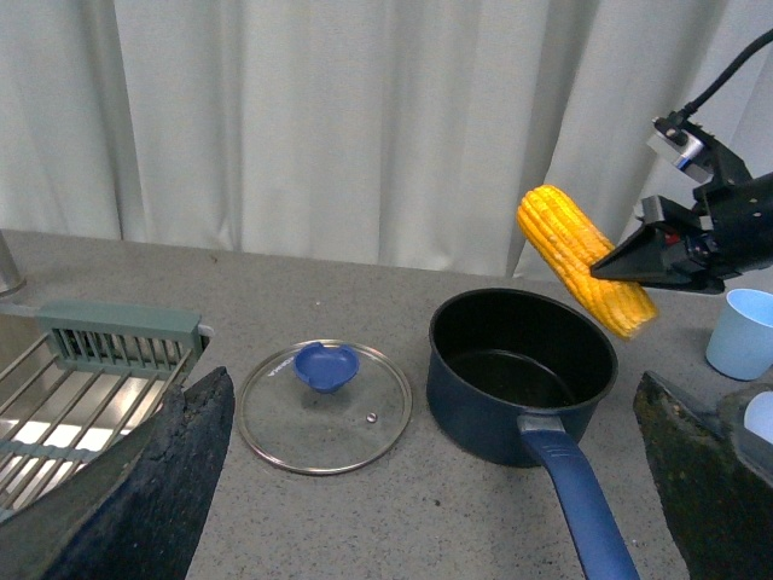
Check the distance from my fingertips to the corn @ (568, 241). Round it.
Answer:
33 cm.
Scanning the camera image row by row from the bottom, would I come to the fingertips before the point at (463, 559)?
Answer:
No.
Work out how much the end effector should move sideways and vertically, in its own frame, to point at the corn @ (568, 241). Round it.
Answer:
Right: 14 cm, down: 9 cm.
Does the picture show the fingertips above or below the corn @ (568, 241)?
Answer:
Below.
